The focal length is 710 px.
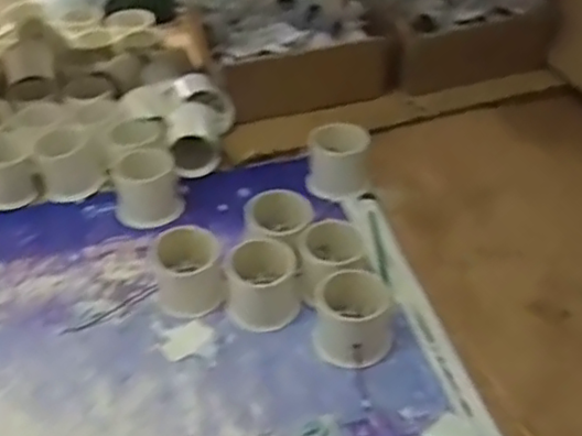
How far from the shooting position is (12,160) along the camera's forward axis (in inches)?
25.29

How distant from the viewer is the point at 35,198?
2.162ft

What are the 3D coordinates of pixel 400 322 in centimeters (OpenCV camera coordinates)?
(8.4, 8.0, 54.4)

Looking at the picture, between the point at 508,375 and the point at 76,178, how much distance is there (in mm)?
418

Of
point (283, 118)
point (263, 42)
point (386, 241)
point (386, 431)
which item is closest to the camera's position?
point (386, 431)

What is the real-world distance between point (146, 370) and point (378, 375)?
0.565 ft

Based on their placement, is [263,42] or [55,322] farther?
[263,42]

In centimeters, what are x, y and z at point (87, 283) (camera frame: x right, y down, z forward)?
(-16.9, 5.4, 58.2)

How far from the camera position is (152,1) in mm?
964

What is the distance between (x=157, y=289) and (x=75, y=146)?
178mm

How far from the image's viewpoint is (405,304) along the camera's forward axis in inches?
22.08

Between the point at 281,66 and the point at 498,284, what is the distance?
367mm

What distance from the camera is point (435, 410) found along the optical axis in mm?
490

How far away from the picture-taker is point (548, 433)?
48.0cm

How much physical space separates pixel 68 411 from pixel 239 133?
1.493ft

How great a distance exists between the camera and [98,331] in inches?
21.62

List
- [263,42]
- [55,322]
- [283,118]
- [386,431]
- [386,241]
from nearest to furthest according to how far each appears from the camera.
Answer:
[386,431]
[55,322]
[386,241]
[263,42]
[283,118]

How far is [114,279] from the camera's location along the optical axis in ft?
1.915

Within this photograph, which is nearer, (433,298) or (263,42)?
(433,298)

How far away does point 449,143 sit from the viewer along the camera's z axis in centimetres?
71.9

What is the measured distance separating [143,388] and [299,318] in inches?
5.16

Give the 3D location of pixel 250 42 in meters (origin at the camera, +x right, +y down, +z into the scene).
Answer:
(-0.041, -0.179, 0.736)
